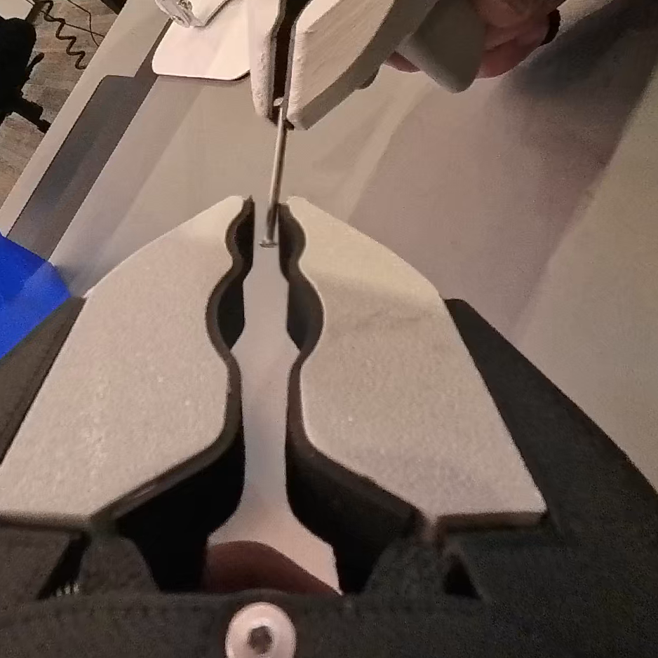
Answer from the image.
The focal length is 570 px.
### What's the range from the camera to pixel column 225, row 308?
9 cm

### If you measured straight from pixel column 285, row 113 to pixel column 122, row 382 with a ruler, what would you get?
8 cm

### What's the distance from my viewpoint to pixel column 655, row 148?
20 cm

